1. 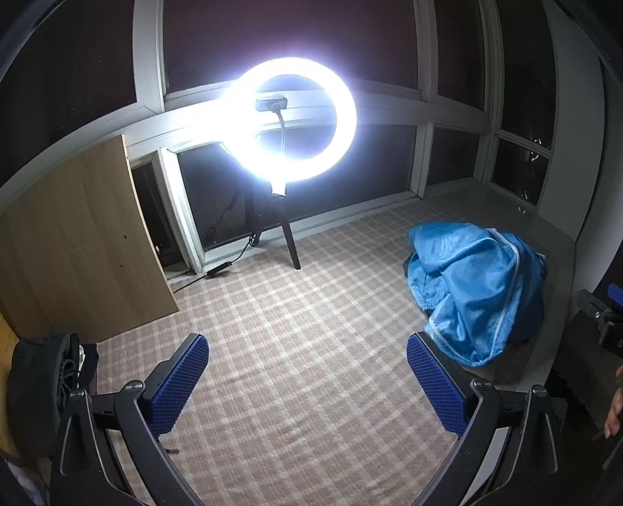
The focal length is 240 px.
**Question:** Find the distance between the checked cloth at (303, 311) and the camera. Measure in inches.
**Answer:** That's 18.8 inches.

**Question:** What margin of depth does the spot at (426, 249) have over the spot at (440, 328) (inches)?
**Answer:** 4.0 inches, approximately.

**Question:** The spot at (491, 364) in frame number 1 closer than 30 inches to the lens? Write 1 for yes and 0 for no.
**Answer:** 1

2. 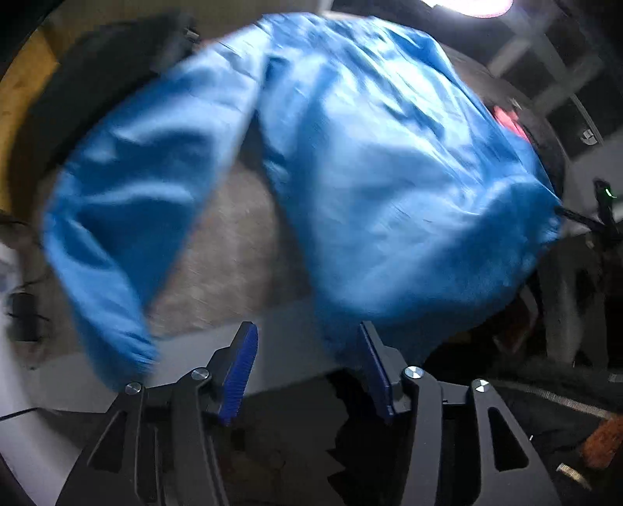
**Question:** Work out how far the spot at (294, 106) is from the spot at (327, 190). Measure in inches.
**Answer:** I get 5.0 inches.

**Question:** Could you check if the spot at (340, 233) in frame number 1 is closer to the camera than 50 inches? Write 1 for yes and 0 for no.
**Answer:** 1

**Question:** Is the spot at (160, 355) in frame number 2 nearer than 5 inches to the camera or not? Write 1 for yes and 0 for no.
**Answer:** 0

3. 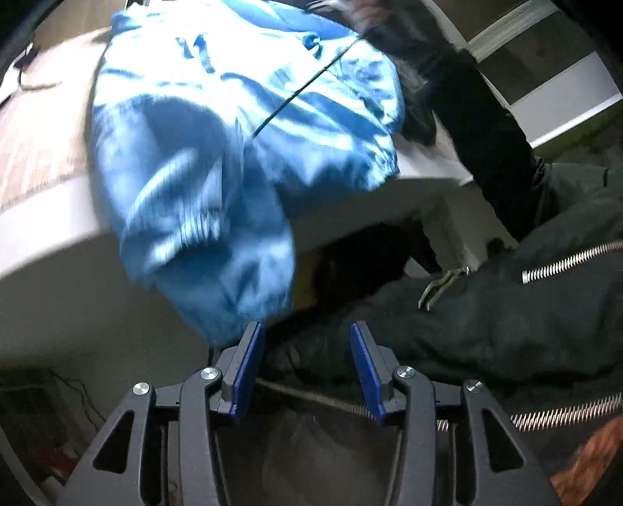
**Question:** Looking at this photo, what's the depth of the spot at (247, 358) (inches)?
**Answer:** About 3.3 inches from the camera.

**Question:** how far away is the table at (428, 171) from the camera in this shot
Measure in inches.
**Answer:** Somewhere near 17.2 inches.

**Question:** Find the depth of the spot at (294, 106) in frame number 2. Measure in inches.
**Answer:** 9.4 inches, roughly.

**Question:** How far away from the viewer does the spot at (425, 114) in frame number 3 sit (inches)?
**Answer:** That's 16.4 inches.

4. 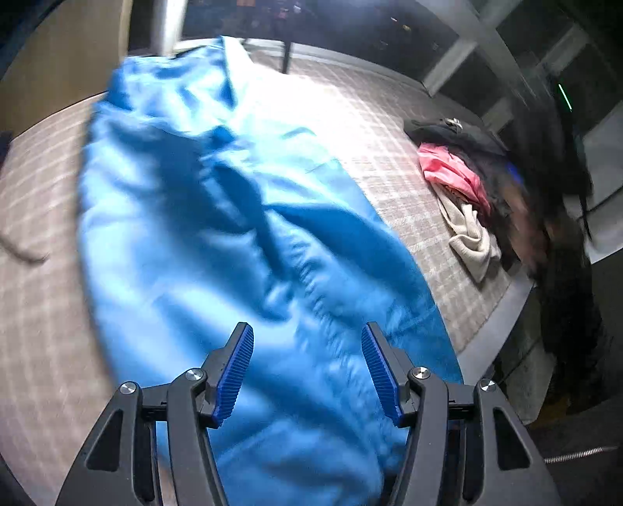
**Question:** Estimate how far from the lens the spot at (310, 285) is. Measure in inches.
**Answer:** Depth: 7.1 inches.

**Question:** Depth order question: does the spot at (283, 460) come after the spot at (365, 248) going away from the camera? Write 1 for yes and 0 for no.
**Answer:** 0

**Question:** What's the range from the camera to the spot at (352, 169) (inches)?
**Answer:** 11.1 inches or so.

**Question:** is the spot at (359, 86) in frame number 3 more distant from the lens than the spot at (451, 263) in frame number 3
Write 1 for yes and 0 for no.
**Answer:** 0

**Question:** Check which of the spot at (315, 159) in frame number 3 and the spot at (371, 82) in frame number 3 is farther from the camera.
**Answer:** The farther one is the spot at (371, 82) in frame number 3.

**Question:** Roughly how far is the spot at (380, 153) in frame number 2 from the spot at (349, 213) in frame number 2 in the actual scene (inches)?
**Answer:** Estimated: 3.2 inches.

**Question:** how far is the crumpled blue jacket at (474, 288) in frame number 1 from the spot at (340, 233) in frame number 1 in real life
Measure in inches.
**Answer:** They're about 16.6 inches apart.

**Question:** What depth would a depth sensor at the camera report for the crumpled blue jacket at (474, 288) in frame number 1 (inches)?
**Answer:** Roughly 14.2 inches from the viewpoint.

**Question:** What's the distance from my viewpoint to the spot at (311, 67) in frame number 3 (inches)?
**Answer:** About 12.8 inches from the camera.

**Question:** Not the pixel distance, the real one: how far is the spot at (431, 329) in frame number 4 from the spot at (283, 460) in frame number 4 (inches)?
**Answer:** Looks like 7.0 inches.

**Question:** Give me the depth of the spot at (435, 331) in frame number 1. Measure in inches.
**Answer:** That's 14.9 inches.

